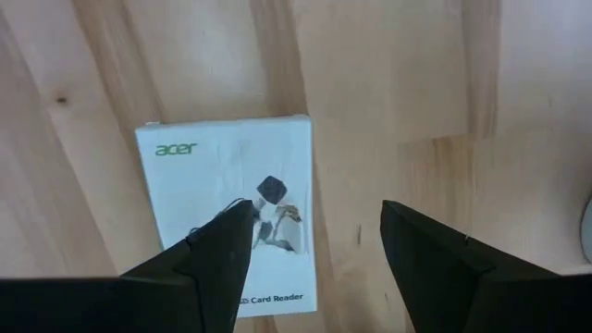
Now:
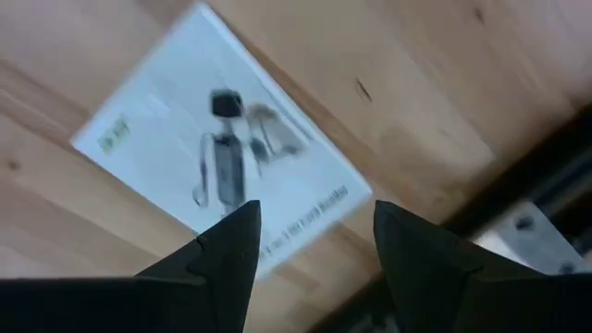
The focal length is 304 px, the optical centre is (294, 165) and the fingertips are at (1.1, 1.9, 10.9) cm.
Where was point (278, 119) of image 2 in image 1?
[298, 224]
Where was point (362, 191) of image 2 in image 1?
[309, 305]
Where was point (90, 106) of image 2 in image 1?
[171, 112]
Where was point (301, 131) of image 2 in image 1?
[304, 240]
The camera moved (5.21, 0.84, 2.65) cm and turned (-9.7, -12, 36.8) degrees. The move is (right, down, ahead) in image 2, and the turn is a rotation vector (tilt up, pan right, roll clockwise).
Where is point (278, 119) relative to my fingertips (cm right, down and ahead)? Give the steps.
Same point in image 1: (298, 224)
Lens distortion: small
Without the rotation = (298, 224) rotated by (9.7, 12, -36.8) degrees = (378, 142)
Parallax in x = 378 - 278 = 100 px
Pixels from centre = 378 - 294 = 84 px
Depth = (focal length * move right - pixels from centre * move ahead) / parallax = (304 * 5.21 - 84 * 2.65) / 100 = (1583.84 - 222.6) / 100 = 1361.24 / 100 = 13.6 cm
Right of the camera = (x - centre x) * depth / focal length = (278 - 294) * 13.6 / 304 = -0.7 cm
Down from the camera = (y - centre y) * depth / focal length = (119 - 165) * 13.6 / 304 = -2.1 cm
Offset = (right, down, depth) - fingertips = (-0.7, -2.1, 13.6) - (1.1, 1.9, 10.9) = (-1.8, -4.0, 2.7) cm
Between the fingers? no
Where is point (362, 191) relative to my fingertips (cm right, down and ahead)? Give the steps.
Same point in image 1: (309, 305)
Lens distortion: small
Without the rotation = (309, 305) rotated by (9.7, 12, -36.8) degrees = (434, 200)
Parallax in x = 434 - 362 = 72 px
Pixels from centre = 434 - 294 = 140 px
Depth = (focal length * move right - pixels from centre * move ahead) / parallax = (304 * 5.21 - 140 * 2.65) / 72 = (1583.84 - 371) / 72 = 1212.84 / 72 = 16.8 cm
Right of the camera = (x - centre x) * depth / focal length = (362 - 294) * 16.8 / 304 = 3.8 cm
Down from the camera = (y - centre y) * depth / focal length = (191 - 165) * 16.8 / 304 = 1.4 cm
Offset = (right, down, depth) - fingertips = (3.8, 1.4, 16.8) - (1.1, 1.9, 10.9) = (2.7, -0.5, 5.9) cm
Between the fingers? no
